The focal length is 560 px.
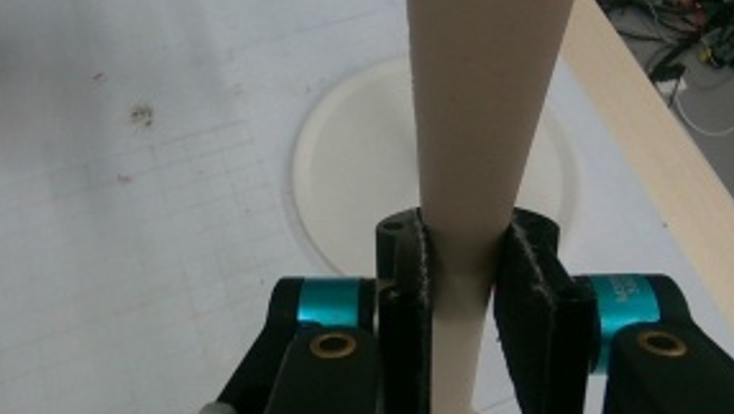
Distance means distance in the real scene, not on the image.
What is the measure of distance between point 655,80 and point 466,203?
136.6cm

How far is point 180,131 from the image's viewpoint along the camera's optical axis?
0.428 meters

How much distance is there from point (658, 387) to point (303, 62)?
16.90 inches

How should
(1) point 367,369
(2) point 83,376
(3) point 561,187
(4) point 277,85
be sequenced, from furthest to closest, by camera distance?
(4) point 277,85
(3) point 561,187
(2) point 83,376
(1) point 367,369

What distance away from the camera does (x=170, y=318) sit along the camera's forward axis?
1.191 feet

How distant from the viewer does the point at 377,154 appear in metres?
0.404

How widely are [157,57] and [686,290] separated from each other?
0.434 m

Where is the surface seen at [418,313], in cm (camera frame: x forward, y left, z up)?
(7.7, -0.7, -1.5)

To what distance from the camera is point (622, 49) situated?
468mm

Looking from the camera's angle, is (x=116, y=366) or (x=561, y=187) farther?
(x=561, y=187)

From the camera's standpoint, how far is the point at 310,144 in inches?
16.12

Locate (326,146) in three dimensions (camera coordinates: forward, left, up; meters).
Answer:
(0.408, 0.029, 0.043)

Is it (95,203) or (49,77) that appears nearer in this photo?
(95,203)

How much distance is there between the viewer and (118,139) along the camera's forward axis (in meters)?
0.425

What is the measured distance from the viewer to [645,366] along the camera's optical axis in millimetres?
62

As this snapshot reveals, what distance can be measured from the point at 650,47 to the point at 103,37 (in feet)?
4.139

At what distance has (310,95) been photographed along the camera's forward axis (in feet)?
1.452
